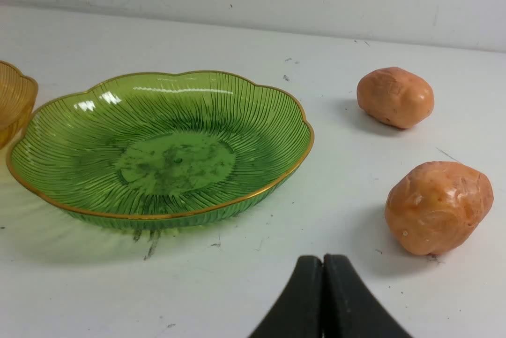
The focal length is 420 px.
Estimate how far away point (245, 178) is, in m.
0.388
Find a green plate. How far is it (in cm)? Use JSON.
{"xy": [157, 151], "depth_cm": 41.6}
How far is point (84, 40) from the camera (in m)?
0.649
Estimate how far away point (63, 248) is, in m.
0.313
